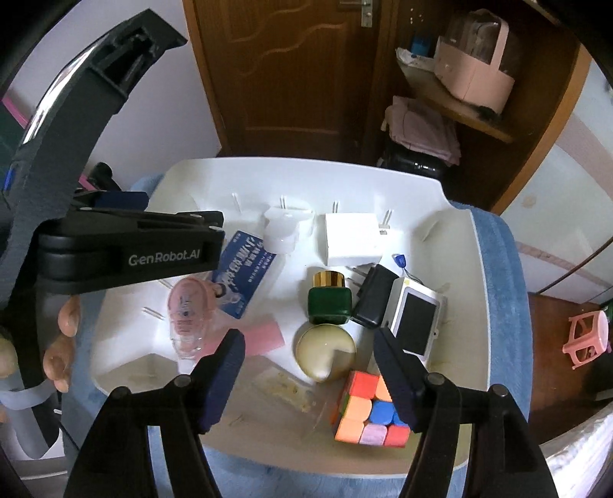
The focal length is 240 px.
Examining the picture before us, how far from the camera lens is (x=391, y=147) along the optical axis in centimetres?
74.1

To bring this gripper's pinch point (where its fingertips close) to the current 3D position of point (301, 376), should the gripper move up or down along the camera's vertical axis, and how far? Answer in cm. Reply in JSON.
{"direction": "down", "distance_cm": 6.0}

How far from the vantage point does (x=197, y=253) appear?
0.320ft

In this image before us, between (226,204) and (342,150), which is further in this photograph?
(342,150)

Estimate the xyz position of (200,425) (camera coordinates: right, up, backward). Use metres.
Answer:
(-0.037, -0.052, -0.060)

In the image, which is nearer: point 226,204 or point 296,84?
point 226,204

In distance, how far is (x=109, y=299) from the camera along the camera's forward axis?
148 mm

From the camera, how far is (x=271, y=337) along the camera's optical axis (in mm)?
197

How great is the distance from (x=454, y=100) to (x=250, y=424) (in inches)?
29.51

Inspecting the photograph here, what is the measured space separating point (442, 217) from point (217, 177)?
9.61 inches

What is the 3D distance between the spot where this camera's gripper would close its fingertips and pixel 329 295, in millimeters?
70

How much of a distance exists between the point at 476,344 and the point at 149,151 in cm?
109.8

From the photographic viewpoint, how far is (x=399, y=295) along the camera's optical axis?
19.1 cm

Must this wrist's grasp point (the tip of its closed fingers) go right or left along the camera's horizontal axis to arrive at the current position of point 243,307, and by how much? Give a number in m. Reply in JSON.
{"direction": "left", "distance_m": 0.059}

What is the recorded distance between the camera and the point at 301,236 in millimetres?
262

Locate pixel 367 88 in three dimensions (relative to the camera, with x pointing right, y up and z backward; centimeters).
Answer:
(25.8, 81.3, -80.4)

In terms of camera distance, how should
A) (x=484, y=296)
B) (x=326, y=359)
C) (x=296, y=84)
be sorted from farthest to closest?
(x=296, y=84)
(x=326, y=359)
(x=484, y=296)

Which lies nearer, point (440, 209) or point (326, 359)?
point (326, 359)

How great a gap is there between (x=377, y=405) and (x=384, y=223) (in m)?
0.19

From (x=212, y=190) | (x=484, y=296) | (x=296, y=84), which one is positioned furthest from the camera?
(x=296, y=84)

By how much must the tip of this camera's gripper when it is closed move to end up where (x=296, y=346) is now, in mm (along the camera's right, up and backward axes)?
(-14, -34, -85)

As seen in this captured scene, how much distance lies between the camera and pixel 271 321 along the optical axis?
22.4 cm

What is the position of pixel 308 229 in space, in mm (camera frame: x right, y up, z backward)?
(-2, 46, -264)

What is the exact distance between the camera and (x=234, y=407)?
0.616 ft

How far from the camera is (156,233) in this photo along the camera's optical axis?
0.07 m

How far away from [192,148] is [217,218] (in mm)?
1154

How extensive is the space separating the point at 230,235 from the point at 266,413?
7.77 inches
